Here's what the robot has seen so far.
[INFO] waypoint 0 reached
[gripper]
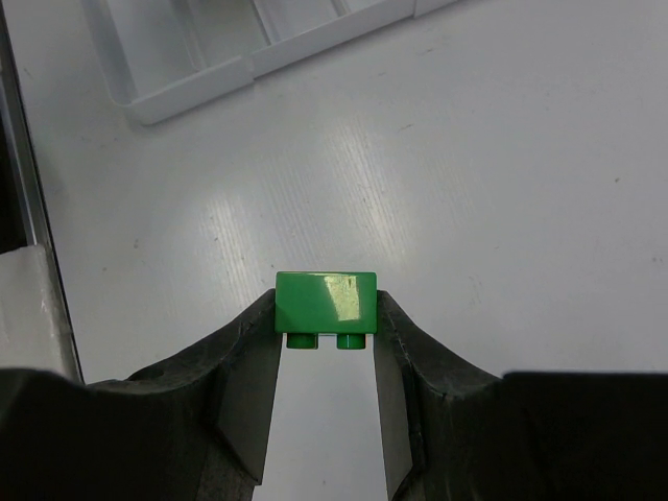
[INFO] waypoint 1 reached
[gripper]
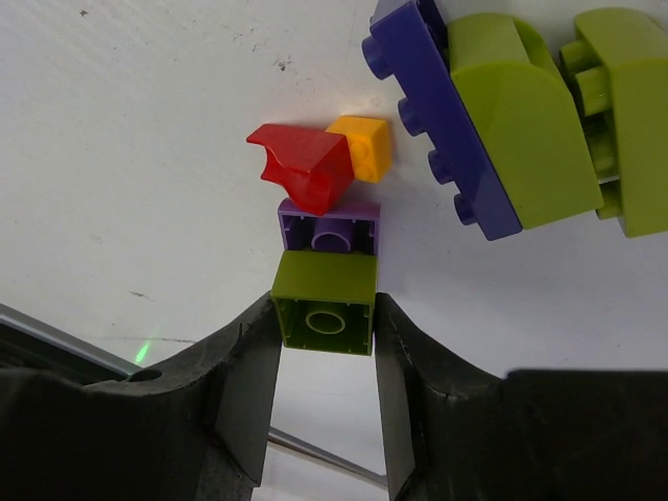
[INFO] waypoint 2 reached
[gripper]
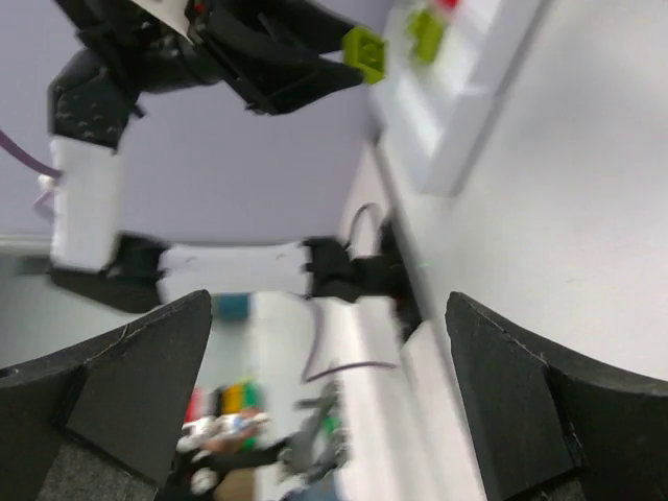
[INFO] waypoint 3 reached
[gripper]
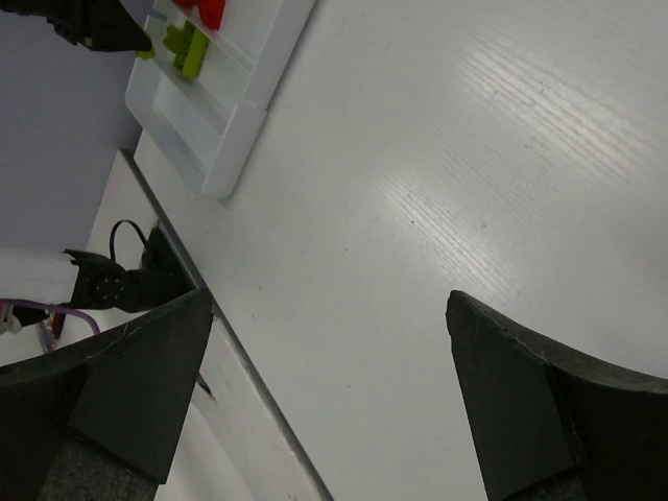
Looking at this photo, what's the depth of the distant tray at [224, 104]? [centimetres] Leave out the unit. 52.5
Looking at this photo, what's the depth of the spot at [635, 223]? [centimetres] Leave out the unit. 25.7
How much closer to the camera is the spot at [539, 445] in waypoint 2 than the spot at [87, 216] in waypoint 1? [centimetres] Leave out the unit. 10.1
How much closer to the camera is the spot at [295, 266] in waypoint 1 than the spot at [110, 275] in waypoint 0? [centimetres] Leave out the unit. 27.6
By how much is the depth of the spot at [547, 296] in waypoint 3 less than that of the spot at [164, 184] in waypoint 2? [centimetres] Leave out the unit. 51.1
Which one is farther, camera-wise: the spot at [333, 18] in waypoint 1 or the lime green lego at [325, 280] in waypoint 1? lime green lego at [325, 280] in waypoint 1
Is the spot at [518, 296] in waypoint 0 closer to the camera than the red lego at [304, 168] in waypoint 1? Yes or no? No.
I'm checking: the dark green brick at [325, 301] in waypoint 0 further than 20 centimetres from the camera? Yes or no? No.
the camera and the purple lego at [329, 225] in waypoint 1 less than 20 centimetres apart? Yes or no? Yes.
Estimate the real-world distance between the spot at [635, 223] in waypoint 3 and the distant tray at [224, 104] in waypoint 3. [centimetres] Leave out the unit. 46.3
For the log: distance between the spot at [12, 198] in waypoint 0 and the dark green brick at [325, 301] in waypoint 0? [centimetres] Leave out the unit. 45.5
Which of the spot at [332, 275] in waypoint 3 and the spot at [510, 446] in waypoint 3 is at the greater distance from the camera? spot at [332, 275] in waypoint 3
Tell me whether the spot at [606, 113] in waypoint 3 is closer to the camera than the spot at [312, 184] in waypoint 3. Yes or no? Yes.
